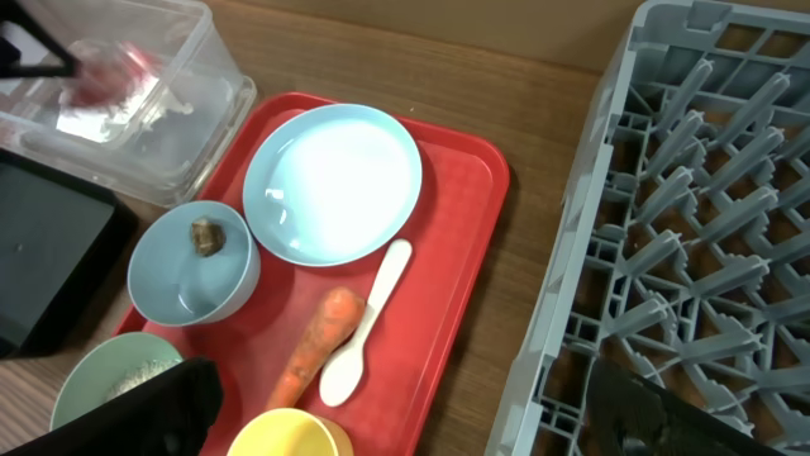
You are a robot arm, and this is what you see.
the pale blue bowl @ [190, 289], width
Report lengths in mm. Approx. 122 mm
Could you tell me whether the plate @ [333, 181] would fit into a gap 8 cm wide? No
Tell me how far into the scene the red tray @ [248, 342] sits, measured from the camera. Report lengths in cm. Approx. 37.7 cm
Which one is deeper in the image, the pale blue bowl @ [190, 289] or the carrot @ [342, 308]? The pale blue bowl
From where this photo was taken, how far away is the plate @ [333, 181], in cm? Approx. 42.8 cm
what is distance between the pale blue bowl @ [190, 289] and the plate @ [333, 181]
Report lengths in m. Approx. 0.178 m
